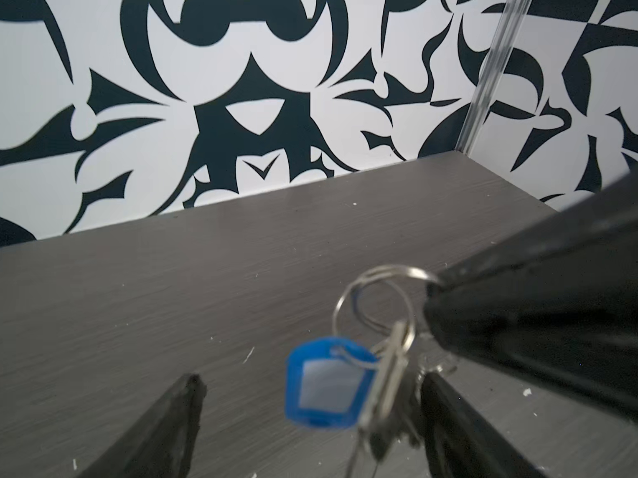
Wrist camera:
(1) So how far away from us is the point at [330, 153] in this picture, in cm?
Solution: 67.3 cm
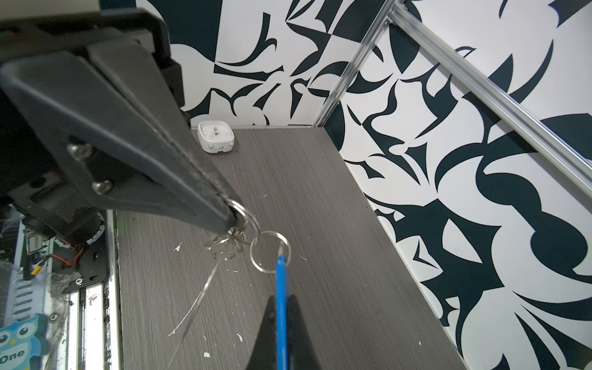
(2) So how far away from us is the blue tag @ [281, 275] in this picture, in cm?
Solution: 8.7 cm
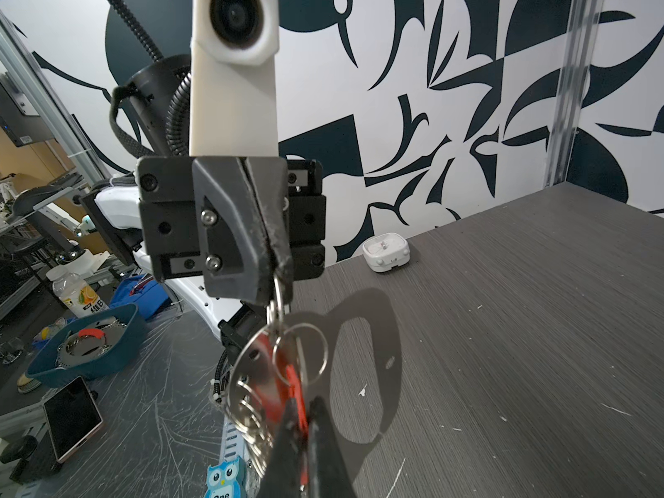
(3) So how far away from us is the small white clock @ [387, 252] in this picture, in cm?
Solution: 62.2 cm
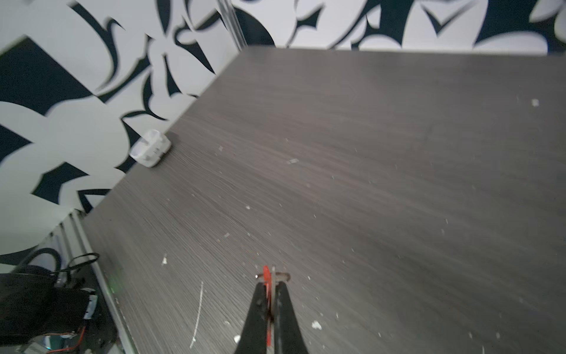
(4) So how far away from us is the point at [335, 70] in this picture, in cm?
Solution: 47.7 cm
